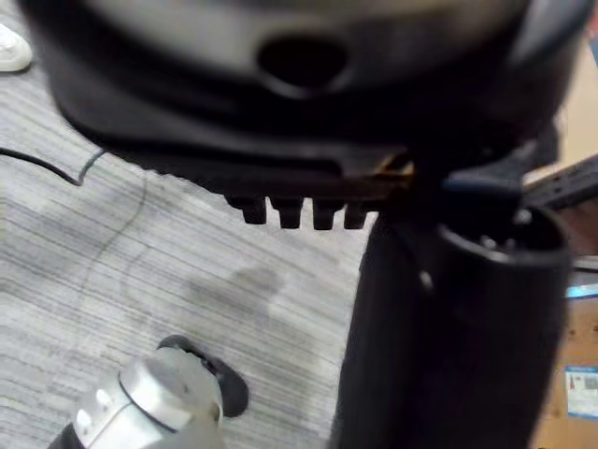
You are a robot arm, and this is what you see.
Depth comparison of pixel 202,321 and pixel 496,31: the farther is pixel 202,321.
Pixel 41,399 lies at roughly 45.0cm from the camera.
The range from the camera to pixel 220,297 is 60.3cm.
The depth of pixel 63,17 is 3.7cm.
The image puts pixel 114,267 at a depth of 53.2cm.
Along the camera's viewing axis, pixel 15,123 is 51.3cm out.
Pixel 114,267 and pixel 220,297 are 20.3cm apart.
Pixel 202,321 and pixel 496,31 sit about 62.4cm from each other.
